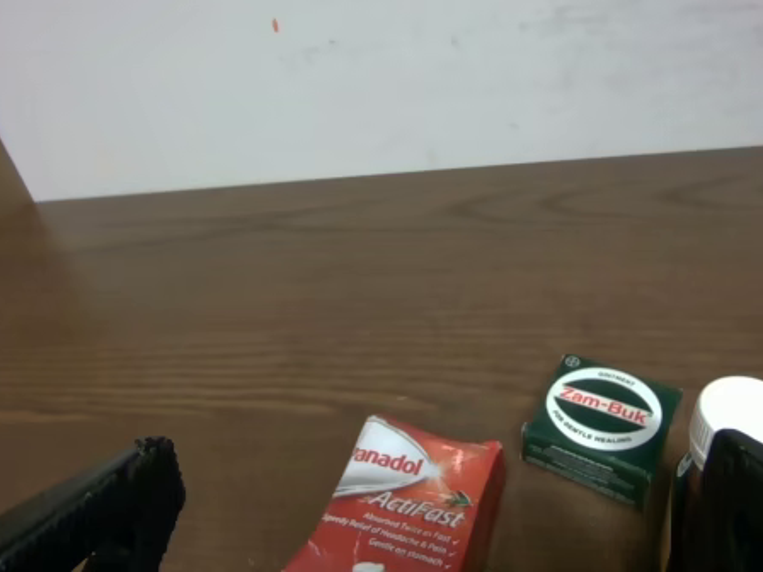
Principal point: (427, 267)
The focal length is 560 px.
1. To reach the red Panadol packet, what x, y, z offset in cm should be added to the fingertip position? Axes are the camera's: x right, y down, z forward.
(-0.5, 6.8, 13.3)
